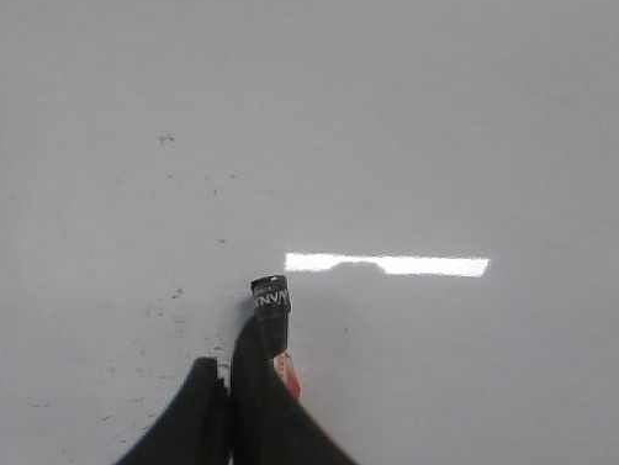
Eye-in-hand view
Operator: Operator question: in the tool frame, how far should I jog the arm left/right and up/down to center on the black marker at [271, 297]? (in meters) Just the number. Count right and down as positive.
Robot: (0.024, 0.064)
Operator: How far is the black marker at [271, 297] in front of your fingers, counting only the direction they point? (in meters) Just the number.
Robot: 0.212
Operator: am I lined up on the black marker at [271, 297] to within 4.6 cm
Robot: No
